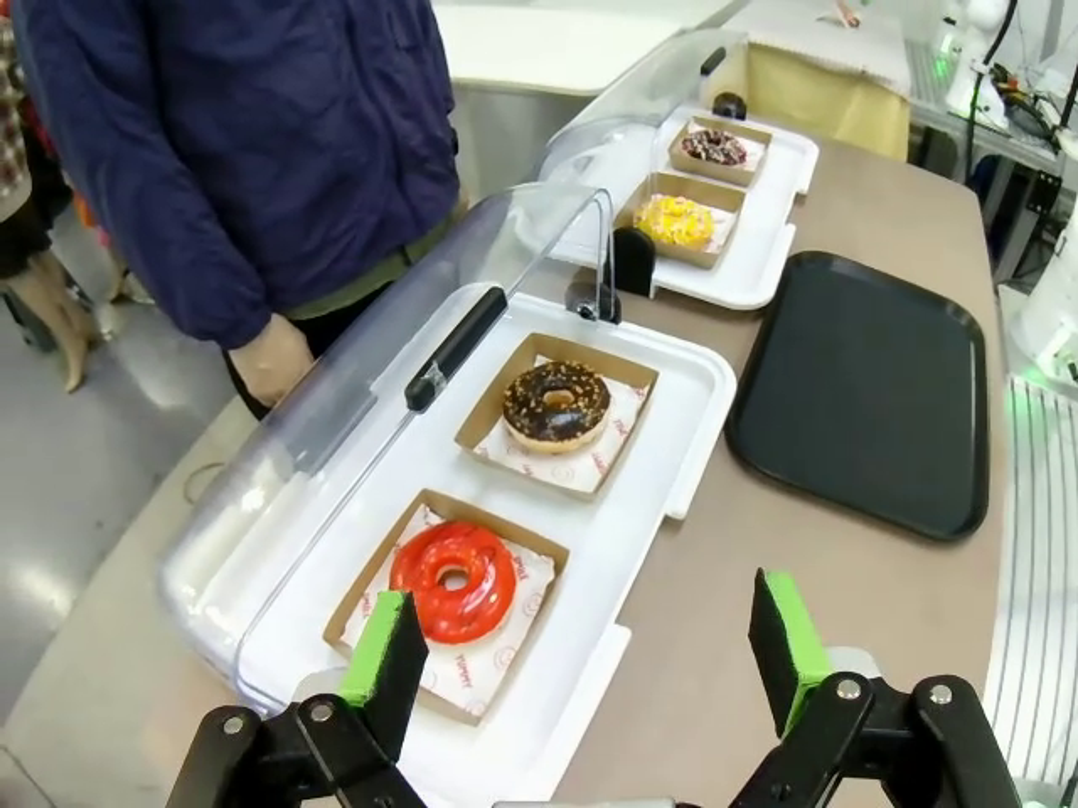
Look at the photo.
depth to the black tray at [863, 399] (inches): 21.4
lens-to-white paper liner at [465, 674] distance (inches): 15.8
the chocolate donut at [556, 404] real width (inches): 3.7
